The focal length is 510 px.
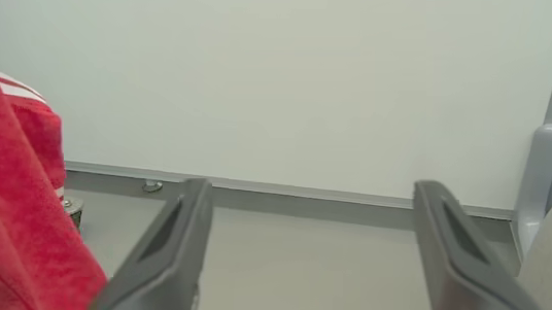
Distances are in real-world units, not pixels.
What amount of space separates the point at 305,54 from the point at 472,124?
0.850 ft

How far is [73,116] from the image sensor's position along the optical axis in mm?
874

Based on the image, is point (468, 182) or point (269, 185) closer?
point (468, 182)

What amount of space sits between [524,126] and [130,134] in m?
0.621

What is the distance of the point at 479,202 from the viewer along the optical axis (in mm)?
770

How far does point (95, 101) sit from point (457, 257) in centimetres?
83.7

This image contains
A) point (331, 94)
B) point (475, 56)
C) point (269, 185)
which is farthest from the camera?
point (269, 185)

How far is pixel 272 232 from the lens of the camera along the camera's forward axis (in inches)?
33.56

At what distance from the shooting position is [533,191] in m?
0.722

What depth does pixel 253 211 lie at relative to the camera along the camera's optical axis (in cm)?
90.0

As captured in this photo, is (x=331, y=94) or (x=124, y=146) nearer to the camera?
(x=331, y=94)

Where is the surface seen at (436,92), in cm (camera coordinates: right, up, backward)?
(22.7, 8.8, -70.1)

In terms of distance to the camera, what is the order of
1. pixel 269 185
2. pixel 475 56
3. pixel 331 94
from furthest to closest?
1. pixel 269 185
2. pixel 331 94
3. pixel 475 56

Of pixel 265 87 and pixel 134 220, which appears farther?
pixel 134 220

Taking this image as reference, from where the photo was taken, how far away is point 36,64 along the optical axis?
2.753 feet

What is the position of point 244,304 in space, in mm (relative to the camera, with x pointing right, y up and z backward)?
(-43, -212, -717)

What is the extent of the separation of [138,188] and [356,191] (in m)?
0.427

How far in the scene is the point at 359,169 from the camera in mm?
792

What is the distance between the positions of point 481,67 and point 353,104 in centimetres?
18.3

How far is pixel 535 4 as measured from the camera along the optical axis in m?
0.615

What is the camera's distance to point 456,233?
93 mm

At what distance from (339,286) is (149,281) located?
685 mm

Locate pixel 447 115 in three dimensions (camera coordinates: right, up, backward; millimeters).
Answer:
(247, 56, -714)
